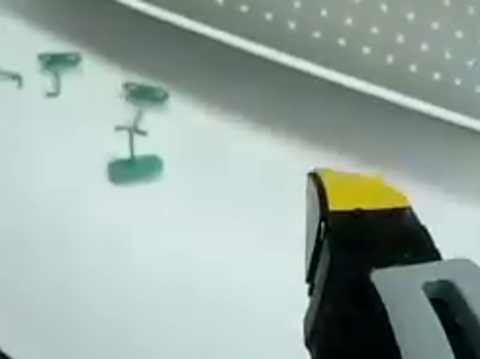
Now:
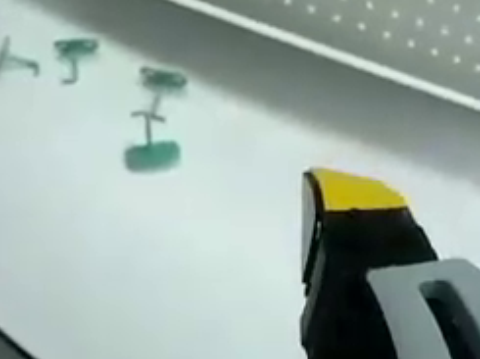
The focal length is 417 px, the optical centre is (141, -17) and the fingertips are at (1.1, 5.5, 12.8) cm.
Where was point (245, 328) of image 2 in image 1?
[234, 338]
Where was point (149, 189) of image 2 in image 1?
[133, 201]
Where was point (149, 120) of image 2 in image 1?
[132, 134]
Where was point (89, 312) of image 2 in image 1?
[77, 323]
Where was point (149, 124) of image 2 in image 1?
[132, 138]
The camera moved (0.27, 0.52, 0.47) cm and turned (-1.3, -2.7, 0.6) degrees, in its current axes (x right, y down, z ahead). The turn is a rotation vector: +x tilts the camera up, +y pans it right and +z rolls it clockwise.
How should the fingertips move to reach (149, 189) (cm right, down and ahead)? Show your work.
Same point in image 1: (133, 201)
Lens distortion: too large to triangulate
Estimated depth ≈ 29.1 cm
Right of the camera ≈ 0.7 cm
Down from the camera ≈ 15.7 cm
Offset = (right, down, depth) - fingertips = (0.7, 15.7, 29.1) - (1.1, 5.5, 12.8) = (-0.4, 10.2, 16.3) cm
Between the fingers? no
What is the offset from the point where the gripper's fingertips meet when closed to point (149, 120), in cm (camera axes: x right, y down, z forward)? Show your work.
Same point in image 1: (132, 134)
Lens distortion: small
With the camera's turn undone = (132, 134) rotated by (1.3, 2.7, -0.6) degrees = (153, 123)
Parallax in x = 153 - 149 = 4 px, too small to triangulate
Estimated depth ≈ 34.2 cm
Right of the camera ≈ 0.7 cm
Down from the camera ≈ 11.6 cm
Offset = (right, down, depth) - fingertips = (0.7, 11.6, 34.2) - (1.1, 5.5, 12.8) = (-0.4, 6.1, 21.4) cm
Between the fingers? no
